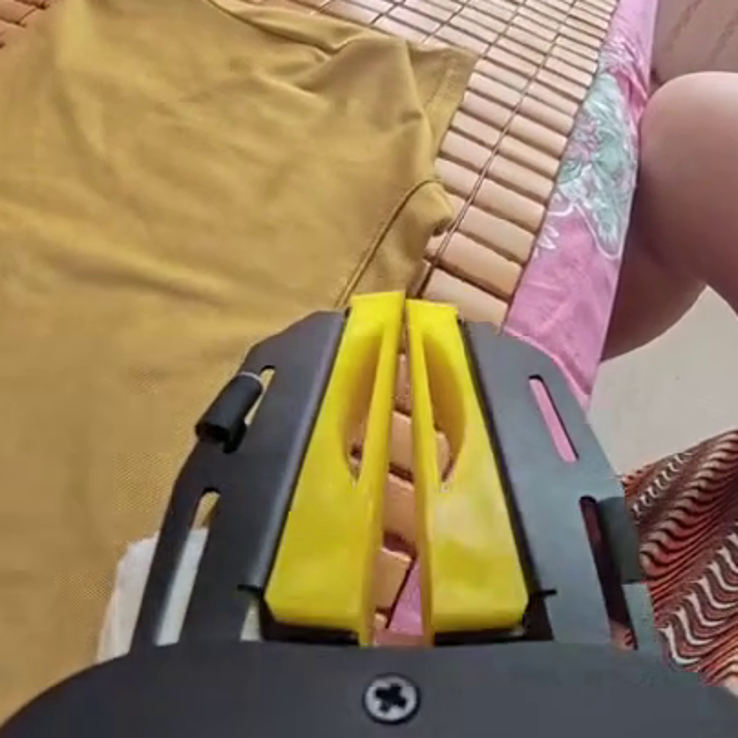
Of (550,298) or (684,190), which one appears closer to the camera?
(550,298)

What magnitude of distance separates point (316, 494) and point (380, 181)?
22.7cm

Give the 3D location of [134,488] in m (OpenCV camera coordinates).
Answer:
(-0.095, 0.050, 0.197)

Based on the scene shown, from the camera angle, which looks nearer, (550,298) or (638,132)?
(550,298)

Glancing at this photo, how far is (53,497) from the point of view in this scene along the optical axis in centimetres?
18.9

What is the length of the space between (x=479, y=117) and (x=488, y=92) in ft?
0.111

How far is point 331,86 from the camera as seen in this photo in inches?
11.94

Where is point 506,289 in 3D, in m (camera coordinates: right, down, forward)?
(0.074, -0.042, 0.266)

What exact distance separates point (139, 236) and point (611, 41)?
0.470 m

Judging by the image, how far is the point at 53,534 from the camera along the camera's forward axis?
18.4cm

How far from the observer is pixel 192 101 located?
0.917 feet

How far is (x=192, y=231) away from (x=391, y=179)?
0.111m

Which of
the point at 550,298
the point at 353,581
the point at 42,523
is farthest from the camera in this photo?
the point at 550,298

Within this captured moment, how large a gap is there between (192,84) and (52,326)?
0.583ft

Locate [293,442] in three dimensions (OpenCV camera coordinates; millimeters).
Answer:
(-13, 12, 86)

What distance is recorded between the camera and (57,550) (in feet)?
0.596

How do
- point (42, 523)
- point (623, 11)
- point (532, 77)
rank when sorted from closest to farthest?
1. point (42, 523)
2. point (532, 77)
3. point (623, 11)

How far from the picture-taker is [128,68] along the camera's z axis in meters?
0.285

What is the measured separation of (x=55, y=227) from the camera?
23.6 cm

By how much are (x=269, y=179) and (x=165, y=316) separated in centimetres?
9.6

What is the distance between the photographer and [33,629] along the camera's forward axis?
0.167m

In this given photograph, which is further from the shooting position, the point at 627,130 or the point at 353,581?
the point at 627,130

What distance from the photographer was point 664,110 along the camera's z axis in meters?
0.361
